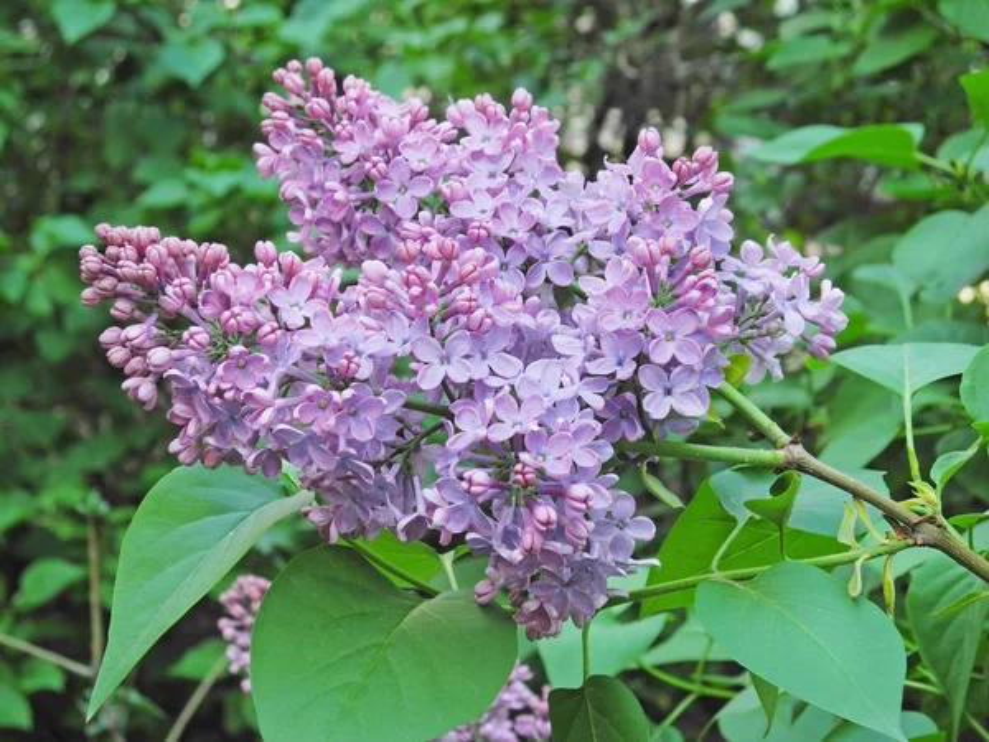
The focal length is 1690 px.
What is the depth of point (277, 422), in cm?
37.1
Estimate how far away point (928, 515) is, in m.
0.39
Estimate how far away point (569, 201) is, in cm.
40.5
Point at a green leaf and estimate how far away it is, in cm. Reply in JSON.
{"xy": [182, 556], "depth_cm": 40.1}
